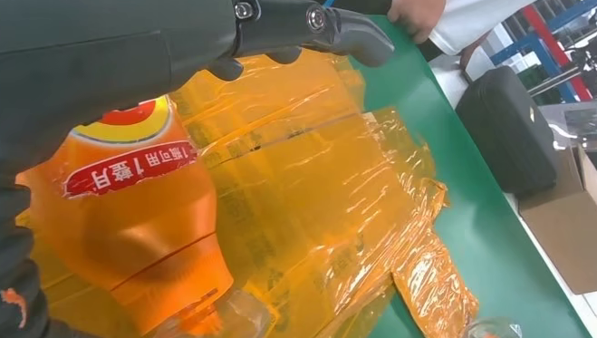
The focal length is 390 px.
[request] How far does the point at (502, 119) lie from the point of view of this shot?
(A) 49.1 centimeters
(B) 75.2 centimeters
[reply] B
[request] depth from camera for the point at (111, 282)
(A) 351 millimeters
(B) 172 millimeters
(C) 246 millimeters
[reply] B
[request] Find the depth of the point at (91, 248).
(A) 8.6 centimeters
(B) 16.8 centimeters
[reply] B
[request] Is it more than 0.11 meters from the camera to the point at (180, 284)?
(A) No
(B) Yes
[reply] B
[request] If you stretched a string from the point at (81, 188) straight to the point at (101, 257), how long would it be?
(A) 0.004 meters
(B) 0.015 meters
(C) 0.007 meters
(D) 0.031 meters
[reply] D
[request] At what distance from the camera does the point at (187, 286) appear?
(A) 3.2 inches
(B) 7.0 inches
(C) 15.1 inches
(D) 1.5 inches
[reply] B
